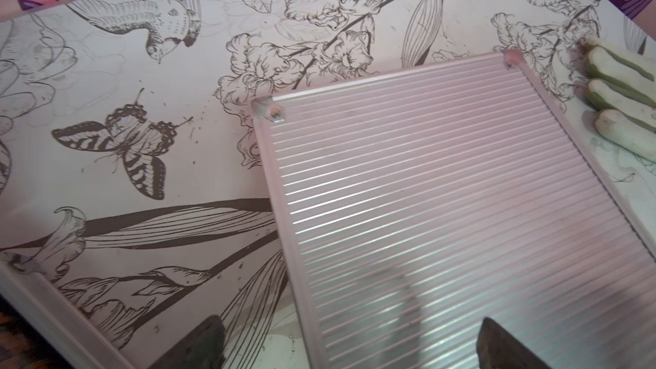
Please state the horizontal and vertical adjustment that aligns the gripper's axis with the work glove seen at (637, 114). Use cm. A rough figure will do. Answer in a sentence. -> You point straight at the work glove seen at (637, 114) after moving 31 centimeters to the right and 3 centimeters up.
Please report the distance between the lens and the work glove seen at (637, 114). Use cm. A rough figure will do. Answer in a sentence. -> The distance between the camera and the work glove seen at (637, 114) comes out to 28 centimeters.
